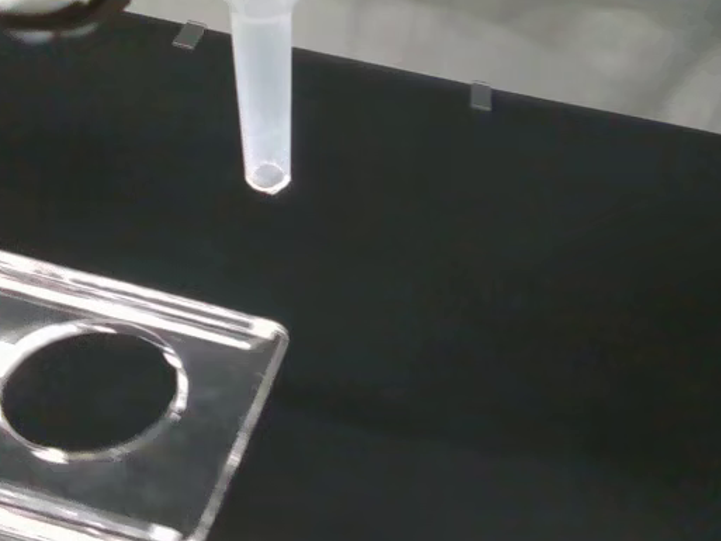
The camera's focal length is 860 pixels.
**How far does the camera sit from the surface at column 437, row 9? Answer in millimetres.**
1001

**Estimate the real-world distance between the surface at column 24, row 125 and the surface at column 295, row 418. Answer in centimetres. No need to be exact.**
31

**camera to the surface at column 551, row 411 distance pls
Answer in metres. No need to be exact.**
0.49

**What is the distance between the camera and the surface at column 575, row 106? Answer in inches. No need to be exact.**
30

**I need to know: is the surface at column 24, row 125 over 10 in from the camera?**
Yes.

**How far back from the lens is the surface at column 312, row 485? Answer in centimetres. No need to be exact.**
43

